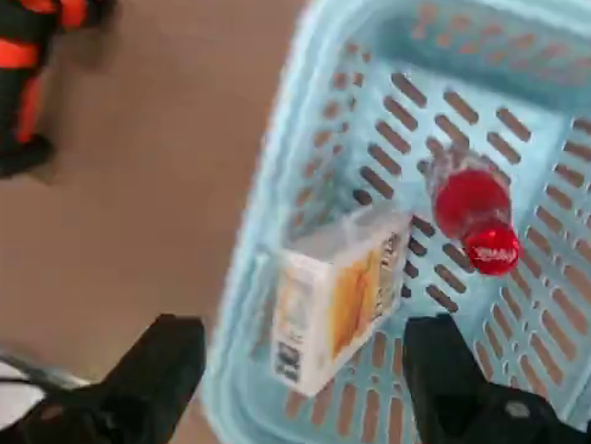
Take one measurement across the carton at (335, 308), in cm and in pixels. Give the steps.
Physical size ≈ 12.5 cm
Edge pixels: (324, 388), (349, 214)
Apparent size = √((349 - 324)² + (388 - 214)²) = 176 px
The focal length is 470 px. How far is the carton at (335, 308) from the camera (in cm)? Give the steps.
Distance = focal length · physical size / apparent size = 470 · 12.5 / 176 = 33.4 cm
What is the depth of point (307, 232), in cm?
36.4
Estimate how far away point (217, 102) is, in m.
0.432
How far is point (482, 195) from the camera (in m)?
0.278
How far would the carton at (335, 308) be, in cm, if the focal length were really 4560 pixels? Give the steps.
Distance = focal length · physical size / apparent size = 4560 · 12.5 / 176 = 323.9 cm
